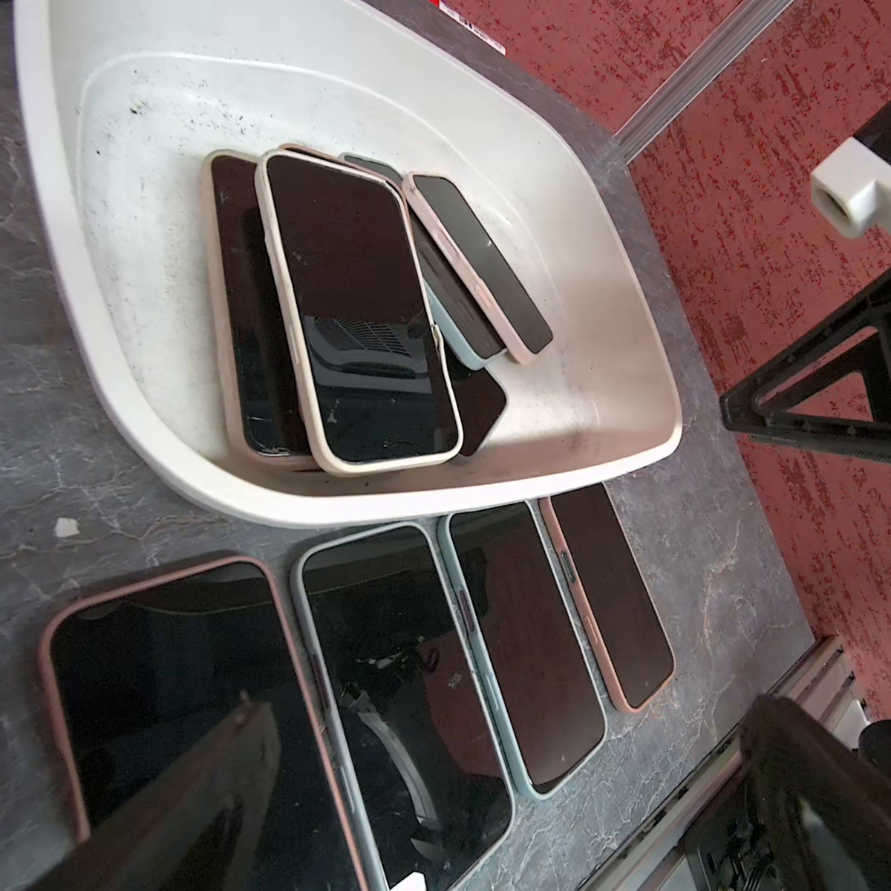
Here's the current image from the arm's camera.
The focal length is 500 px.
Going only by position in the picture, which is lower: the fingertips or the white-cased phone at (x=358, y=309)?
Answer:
In the picture, the fingertips appear lower than the white-cased phone at (x=358, y=309).
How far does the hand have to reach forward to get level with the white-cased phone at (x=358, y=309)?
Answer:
0.178 m along the approach axis.
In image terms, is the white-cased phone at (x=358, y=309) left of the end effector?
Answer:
Yes.
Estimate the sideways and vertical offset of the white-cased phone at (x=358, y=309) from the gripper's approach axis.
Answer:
Move the gripper 0.075 m to the left and 0.033 m up.
